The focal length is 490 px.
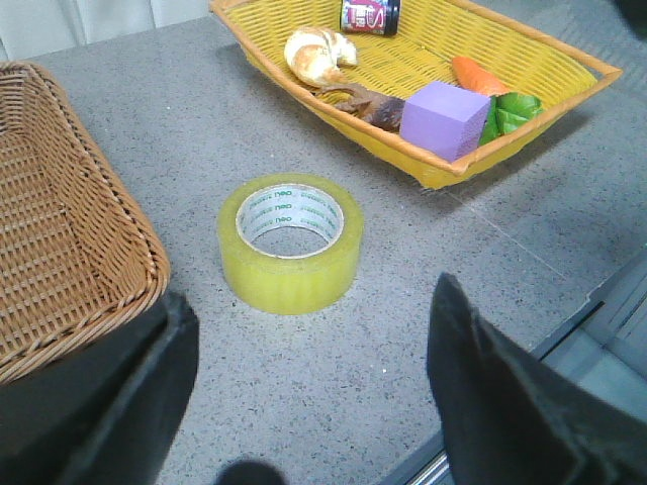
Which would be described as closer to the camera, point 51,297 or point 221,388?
point 221,388

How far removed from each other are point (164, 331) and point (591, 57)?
58.6cm

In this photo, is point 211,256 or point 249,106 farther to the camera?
point 249,106

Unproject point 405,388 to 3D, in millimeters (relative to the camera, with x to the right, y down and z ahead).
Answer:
(55, 113, 335)

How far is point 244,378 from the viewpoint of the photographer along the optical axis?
0.34 meters

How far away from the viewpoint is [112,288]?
1.187 ft

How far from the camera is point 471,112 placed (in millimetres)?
440

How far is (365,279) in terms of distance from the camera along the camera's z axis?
40.2 centimetres

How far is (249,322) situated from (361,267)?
103 millimetres

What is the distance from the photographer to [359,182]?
1.591ft

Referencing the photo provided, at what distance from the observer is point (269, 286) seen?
0.35 meters

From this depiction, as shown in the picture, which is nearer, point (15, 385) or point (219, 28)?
point (15, 385)

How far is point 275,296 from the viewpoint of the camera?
35.8 centimetres

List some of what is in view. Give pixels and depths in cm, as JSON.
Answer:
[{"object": "purple block", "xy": [444, 120], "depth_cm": 43.6}]

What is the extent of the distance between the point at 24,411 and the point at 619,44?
0.87 m

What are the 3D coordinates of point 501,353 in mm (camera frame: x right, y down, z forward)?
(30, 23, 86)

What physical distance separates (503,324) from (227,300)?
210mm

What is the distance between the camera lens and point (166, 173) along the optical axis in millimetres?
484
